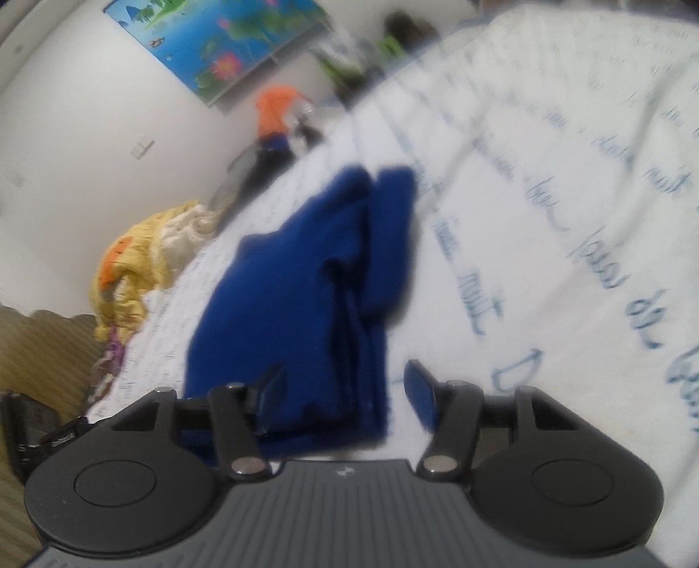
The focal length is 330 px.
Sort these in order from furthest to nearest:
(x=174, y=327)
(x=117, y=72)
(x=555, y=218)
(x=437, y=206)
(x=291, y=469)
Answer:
1. (x=117, y=72)
2. (x=174, y=327)
3. (x=437, y=206)
4. (x=555, y=218)
5. (x=291, y=469)

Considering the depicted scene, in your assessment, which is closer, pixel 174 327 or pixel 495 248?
pixel 495 248

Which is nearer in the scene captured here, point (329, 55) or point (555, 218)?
point (555, 218)

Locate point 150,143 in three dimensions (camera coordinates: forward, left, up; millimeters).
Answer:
(1764, 1375, 1058)

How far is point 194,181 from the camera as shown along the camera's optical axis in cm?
195.2

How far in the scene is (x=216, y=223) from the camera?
2.835 ft

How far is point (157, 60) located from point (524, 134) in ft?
8.406

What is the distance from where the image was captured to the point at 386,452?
0.148 metres

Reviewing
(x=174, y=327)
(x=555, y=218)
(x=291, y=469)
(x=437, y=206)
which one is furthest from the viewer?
(x=174, y=327)

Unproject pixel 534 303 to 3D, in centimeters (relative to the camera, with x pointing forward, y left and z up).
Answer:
(13.8, -8.9, -0.3)

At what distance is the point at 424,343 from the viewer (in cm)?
17.3

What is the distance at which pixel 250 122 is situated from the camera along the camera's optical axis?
194.5 cm

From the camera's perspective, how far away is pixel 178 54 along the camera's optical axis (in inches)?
63.19

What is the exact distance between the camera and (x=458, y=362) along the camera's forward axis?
15.1 centimetres

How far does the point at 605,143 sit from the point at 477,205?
10.8 centimetres

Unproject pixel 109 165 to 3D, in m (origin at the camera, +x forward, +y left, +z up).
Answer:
(1.692, 1.688, 0.926)

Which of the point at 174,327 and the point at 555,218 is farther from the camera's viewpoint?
the point at 174,327

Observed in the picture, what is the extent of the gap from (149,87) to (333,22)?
1457mm

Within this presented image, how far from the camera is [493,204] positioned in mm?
197

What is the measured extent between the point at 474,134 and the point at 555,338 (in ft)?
0.738

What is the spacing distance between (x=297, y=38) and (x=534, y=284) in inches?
102.55

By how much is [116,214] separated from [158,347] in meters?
1.902

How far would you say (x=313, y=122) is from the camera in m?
0.787
